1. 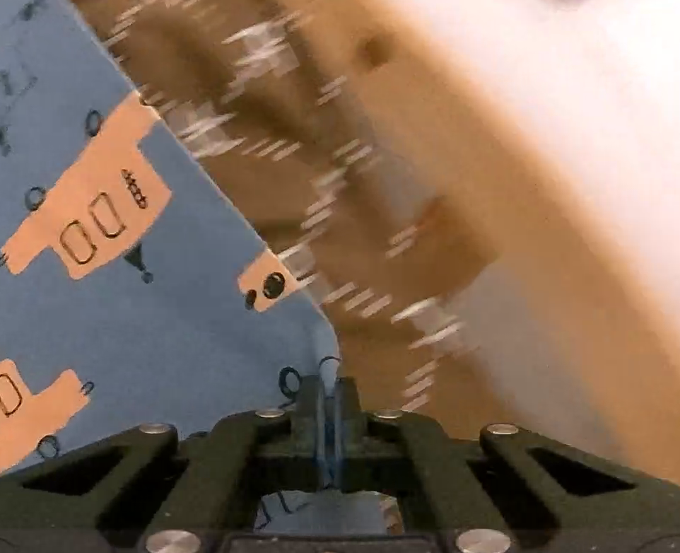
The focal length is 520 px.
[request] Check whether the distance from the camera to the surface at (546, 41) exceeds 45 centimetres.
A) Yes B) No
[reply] B
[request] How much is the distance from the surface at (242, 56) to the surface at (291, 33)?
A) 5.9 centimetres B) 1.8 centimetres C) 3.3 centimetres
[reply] C
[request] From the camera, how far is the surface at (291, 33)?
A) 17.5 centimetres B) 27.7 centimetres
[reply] B
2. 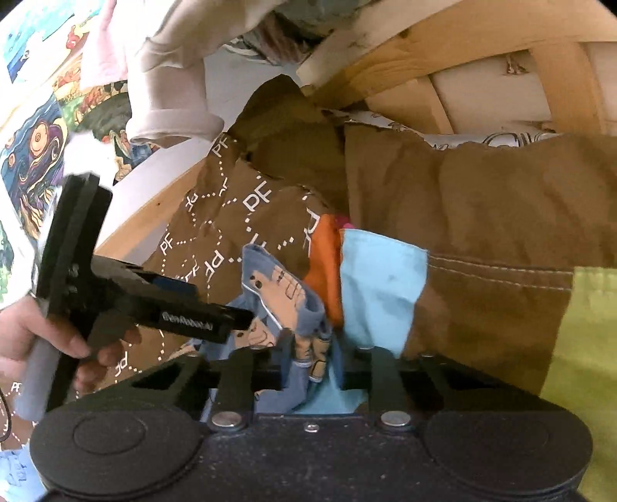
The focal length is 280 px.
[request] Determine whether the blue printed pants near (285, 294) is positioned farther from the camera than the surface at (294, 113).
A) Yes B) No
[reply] B
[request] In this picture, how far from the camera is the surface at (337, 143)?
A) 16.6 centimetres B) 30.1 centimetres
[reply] B
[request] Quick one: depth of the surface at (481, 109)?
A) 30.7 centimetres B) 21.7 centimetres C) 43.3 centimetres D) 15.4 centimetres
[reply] B
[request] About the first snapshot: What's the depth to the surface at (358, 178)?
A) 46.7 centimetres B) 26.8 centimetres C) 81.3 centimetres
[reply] B
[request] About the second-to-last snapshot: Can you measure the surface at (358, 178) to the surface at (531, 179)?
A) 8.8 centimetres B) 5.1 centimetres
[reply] A
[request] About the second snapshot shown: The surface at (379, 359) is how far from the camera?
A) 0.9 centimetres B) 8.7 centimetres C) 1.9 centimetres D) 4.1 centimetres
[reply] B
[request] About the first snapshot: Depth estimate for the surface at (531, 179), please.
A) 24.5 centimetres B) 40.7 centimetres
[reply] A
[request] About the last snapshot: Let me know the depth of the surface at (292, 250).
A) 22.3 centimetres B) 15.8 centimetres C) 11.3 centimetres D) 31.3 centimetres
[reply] A
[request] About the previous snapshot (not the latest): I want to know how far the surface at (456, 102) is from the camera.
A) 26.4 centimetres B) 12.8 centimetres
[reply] A
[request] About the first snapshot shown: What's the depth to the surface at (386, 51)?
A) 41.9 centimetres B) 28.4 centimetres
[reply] B
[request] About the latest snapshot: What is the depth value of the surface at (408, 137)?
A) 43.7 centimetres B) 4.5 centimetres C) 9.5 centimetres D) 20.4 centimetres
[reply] D
